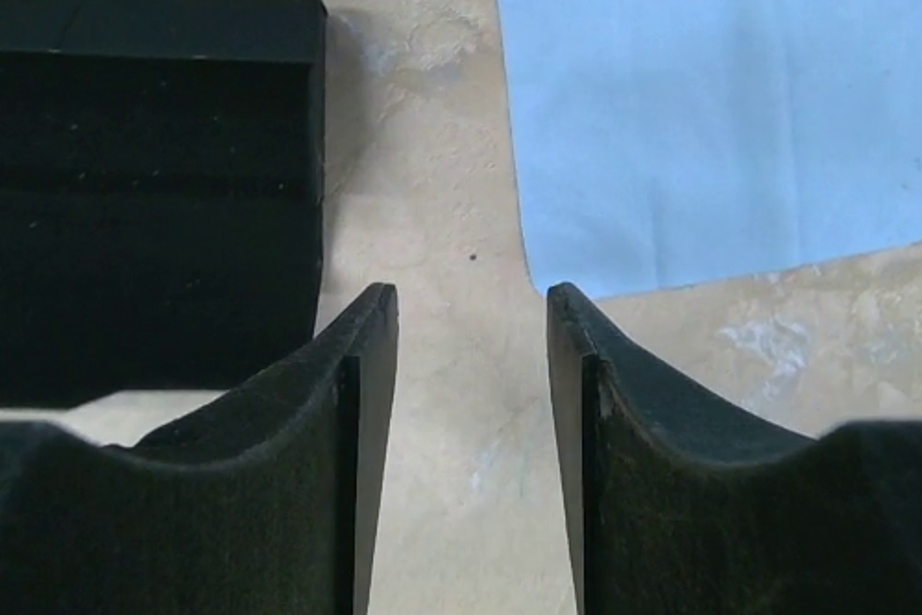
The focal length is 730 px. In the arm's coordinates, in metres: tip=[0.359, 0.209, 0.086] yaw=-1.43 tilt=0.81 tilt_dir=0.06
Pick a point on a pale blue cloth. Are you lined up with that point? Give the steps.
Pale blue cloth: at (715, 47)
Where the gripper would land if lowered vertically: (454, 255)
Error right in the image ≈ 0.079 m
Error up in the image ≈ 0.063 m
Image right, in the arm's axes = (cos(yaw), sin(yaw)) = (cos(-1.43), sin(-1.43)) = (0.140, -0.990)
Image up, in the arm's axes = (-sin(yaw), cos(yaw)) = (0.990, 0.140)
Move = error right × image right + error up × image up = 0.079 × (0.140, -0.990) + 0.063 × (0.990, 0.140) = (0.073, -0.069) m
New position = tip + move = (0.359, 0.209) + (0.073, -0.069) = (0.432, 0.140) m
Distance to move = √(0.073² + (-0.069)²) = 0.100 m
Lined up (within 0.02 m)? 0.100 ≥ 0.02, so no
